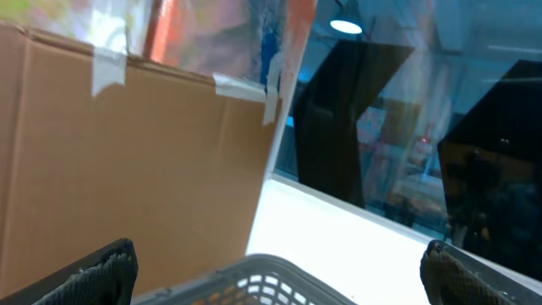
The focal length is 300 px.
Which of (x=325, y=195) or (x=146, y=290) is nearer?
(x=146, y=290)

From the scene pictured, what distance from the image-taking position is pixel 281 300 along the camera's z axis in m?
0.614

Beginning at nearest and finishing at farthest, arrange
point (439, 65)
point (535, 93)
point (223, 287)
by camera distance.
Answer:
point (223, 287)
point (535, 93)
point (439, 65)

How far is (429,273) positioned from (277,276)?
1.892 ft

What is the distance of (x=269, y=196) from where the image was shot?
3.030 feet

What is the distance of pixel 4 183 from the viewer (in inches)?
15.93

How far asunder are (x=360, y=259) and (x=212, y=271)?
1.340ft

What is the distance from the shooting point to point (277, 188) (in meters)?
0.911

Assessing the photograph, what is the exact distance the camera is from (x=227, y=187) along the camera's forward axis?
2.575 feet

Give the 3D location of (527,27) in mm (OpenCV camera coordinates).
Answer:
(527, -257, 596)

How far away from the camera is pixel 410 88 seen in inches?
28.52

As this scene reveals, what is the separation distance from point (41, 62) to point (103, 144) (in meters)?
0.147

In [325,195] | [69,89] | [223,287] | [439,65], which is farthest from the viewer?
[325,195]

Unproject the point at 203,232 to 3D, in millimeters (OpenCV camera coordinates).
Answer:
(-169, 200, 758)

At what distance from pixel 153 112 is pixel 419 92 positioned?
600mm

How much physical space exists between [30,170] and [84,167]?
7.0cm

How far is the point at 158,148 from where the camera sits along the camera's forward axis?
58.1 centimetres

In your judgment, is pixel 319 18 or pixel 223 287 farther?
pixel 319 18

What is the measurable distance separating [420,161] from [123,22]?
67.7 cm

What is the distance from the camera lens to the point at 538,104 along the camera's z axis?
1.933 feet

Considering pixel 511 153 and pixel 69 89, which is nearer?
pixel 69 89

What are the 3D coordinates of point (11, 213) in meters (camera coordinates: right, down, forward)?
(-0.360, 0.084, 0.421)

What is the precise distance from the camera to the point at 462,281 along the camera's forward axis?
0.074 metres
